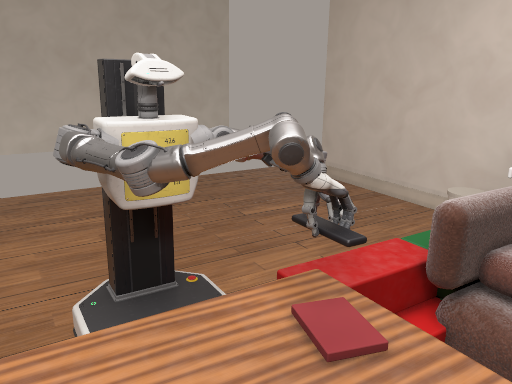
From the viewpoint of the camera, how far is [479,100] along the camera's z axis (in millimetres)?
3170

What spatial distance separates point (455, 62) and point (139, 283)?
293.9cm

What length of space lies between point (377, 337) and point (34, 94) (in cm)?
592.6

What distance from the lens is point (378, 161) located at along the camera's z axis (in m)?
4.077

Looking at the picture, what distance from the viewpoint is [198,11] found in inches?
259.66

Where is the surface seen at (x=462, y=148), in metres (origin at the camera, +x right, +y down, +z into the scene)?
(1.624, -0.342, 3.333)

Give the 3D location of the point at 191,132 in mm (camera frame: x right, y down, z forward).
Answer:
(-211, -195, 1385)

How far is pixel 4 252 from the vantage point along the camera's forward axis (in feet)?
8.545

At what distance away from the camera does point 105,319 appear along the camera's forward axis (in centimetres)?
145.5

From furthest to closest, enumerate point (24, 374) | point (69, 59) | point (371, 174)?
point (69, 59)
point (371, 174)
point (24, 374)

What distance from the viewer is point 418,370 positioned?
3.071ft

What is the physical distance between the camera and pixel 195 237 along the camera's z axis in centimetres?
289.6

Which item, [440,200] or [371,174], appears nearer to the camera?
[440,200]

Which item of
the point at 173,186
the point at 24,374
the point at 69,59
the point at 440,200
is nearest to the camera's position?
the point at 24,374

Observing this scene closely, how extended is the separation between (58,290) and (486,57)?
3204 millimetres

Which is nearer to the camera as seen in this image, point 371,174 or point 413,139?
point 413,139

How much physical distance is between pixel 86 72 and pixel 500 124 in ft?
17.038

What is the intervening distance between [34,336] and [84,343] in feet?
3.163

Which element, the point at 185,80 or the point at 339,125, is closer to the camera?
the point at 339,125

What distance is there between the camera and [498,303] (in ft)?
4.591

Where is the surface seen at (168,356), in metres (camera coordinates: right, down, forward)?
(-0.200, 0.376, 0.968)

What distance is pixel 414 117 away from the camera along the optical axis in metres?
3.671

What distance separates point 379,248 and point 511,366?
56.6cm
